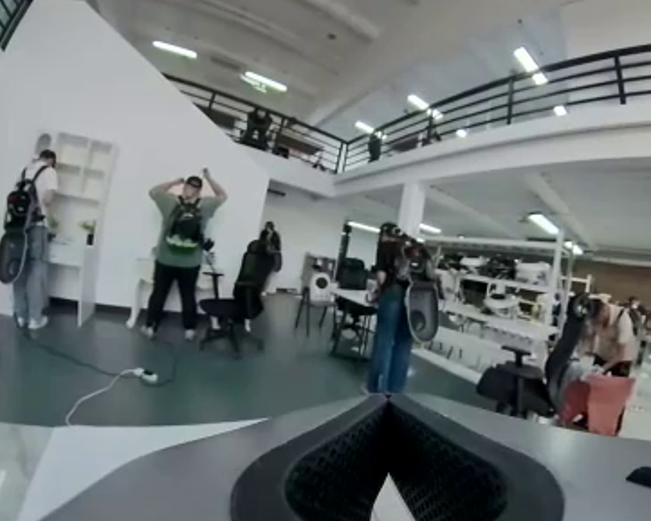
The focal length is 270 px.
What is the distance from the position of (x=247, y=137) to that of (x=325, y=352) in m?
4.291

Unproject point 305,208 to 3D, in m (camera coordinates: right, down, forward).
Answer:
(-0.471, -1.204, 6.304)

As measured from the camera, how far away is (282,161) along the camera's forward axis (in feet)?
16.597

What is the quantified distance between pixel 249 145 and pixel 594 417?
6.332 meters

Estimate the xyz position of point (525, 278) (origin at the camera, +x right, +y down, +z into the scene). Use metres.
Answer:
(1.953, 0.181, 2.231)

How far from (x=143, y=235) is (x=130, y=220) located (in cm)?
21.3

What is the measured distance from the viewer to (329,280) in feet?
12.053

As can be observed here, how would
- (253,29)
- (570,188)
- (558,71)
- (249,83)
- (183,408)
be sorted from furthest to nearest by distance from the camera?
(249,83), (253,29), (570,188), (558,71), (183,408)

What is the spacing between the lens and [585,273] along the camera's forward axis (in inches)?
184.08

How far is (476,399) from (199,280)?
123.20 inches

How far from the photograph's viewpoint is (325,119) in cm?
689.2

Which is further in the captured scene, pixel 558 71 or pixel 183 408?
pixel 558 71

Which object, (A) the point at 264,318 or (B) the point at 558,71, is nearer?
(B) the point at 558,71

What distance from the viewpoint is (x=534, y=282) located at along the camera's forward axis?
2.159 meters

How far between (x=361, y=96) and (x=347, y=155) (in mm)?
1429

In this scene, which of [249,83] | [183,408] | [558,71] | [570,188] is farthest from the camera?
[249,83]

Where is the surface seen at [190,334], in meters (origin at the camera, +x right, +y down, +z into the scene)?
(-1.394, 0.741, 2.694)

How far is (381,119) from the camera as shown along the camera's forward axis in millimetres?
7407

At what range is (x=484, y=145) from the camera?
247.5 centimetres

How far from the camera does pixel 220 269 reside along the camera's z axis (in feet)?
11.321

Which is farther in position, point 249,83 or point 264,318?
point 249,83

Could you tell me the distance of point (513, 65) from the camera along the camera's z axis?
4105mm

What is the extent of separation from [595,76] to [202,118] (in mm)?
4410
